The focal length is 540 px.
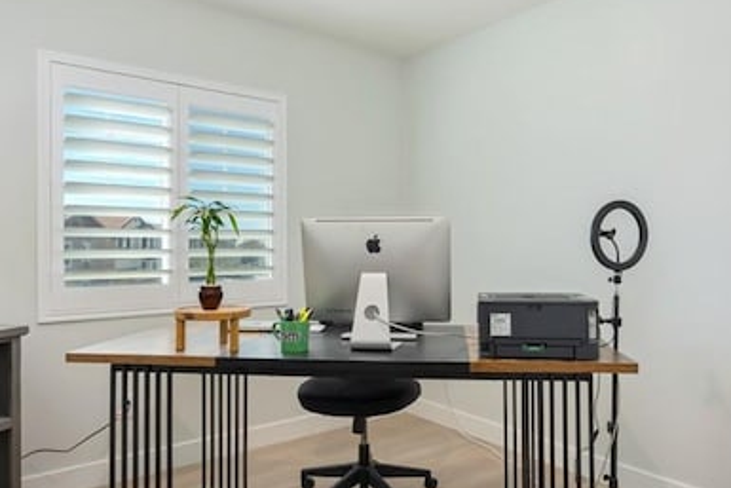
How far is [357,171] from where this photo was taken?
3.89 metres

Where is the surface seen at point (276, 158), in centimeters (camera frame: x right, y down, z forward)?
(-55, -54, 351)

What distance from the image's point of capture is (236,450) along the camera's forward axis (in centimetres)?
283

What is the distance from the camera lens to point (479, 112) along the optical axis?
350 cm

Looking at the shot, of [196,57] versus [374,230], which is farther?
[196,57]

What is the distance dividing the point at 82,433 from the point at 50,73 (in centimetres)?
180

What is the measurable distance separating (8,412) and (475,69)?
3125mm

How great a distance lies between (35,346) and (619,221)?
9.65 feet

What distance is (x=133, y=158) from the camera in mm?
3010

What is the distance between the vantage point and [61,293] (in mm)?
2824

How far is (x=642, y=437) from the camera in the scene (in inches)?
100

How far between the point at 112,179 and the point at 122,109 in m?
0.38

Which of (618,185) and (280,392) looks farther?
(280,392)

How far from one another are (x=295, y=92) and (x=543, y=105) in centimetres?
158

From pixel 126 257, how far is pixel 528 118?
2.38 meters

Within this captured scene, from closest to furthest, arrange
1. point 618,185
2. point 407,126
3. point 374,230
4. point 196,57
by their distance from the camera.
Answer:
point 374,230 < point 618,185 < point 196,57 < point 407,126

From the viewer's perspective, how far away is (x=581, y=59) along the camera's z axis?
287cm

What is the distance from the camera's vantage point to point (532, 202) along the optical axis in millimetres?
3139

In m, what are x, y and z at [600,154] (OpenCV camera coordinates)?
(1.25, -0.47, 2.76)

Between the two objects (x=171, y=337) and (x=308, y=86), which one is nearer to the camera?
(x=171, y=337)

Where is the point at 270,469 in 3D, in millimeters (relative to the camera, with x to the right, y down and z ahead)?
(-511, 1252, 3019)

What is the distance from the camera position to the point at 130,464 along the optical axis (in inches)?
113

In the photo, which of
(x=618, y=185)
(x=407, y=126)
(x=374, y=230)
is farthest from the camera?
(x=407, y=126)
